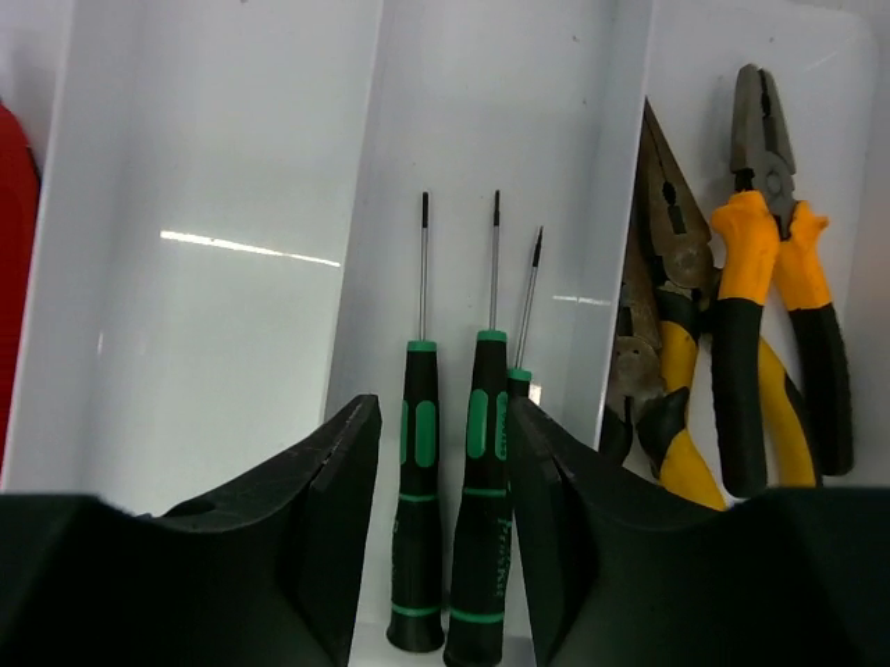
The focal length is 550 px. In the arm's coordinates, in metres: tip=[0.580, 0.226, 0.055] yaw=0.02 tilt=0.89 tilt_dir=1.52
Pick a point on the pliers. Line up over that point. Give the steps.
Pliers: pixel (771, 229)
Going straight down, the gripper lands at: (434, 398)
Gap right in the picture ≈ 0.106 m
Gap up in the picture ≈ 0.054 m
Picture right, in the arm's axes = (cos(yaw), sin(yaw)) = (cos(0.02), sin(0.02)) = (1.000, 0.020)
Picture up, in the arm's axes = (-sin(yaw), cos(yaw)) = (-0.020, 1.000)
Move = gap right × picture right + gap up × picture up = 0.106 × (1.000, 0.020) + 0.054 × (-0.020, 1.000) = (0.105, 0.056) m
Goal = tip + move = (0.580, 0.226) + (0.105, 0.056) = (0.685, 0.282) m
Distance to move = √(0.105² + 0.056²) = 0.119 m
Lined up before moving (within 0.02 m)? 0.119 ≥ 0.02, so no
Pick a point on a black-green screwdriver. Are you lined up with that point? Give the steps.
Black-green screwdriver: pixel (518, 375)
Going straight down, the gripper lands at: (434, 398)
Gap right in the picture ≈ 0.027 m
Gap up in the picture ≈ 0.007 m
Picture right, in the arm's axes = (cos(yaw), sin(yaw)) = (cos(0.02), sin(0.02)) = (1.000, 0.020)
Picture up, in the arm's axes = (-sin(yaw), cos(yaw)) = (-0.020, 1.000)
Move = gap right × picture right + gap up × picture up = 0.027 × (1.000, 0.020) + 0.007 × (-0.020, 1.000) = (0.027, 0.008) m
Goal = tip + move = (0.580, 0.226) + (0.027, 0.008) = (0.607, 0.234) m
Distance to move = √(0.027² + 0.008²) = 0.028 m
Lined up (within 0.02 m)? 0.028 ≥ 0.02, so no
